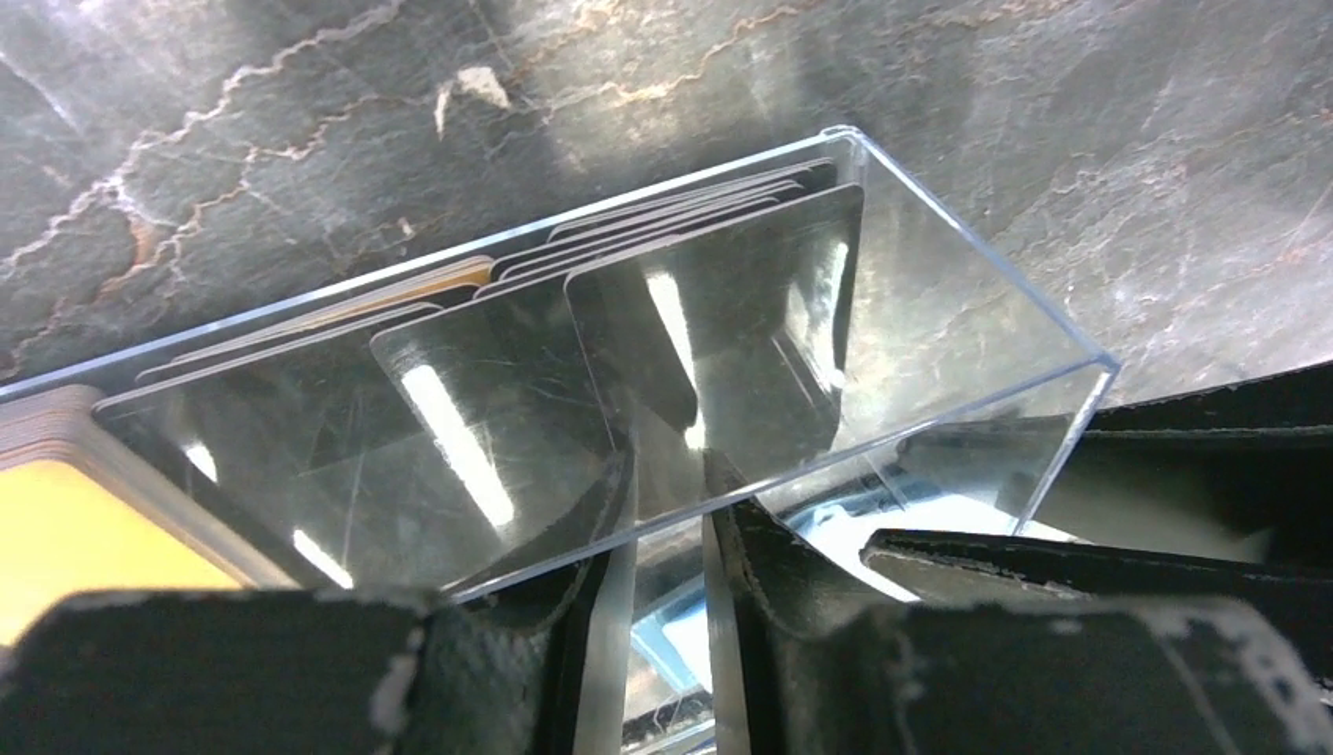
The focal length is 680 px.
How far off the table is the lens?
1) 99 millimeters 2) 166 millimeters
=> 1) 99 millimeters
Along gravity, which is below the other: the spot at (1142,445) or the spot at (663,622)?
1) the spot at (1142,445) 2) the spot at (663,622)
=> 2) the spot at (663,622)
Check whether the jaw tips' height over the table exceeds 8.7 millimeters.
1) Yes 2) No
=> 1) Yes
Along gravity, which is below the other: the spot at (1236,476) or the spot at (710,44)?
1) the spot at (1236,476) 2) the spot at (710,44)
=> 2) the spot at (710,44)
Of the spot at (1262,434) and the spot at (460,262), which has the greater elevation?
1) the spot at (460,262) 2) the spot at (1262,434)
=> 2) the spot at (1262,434)
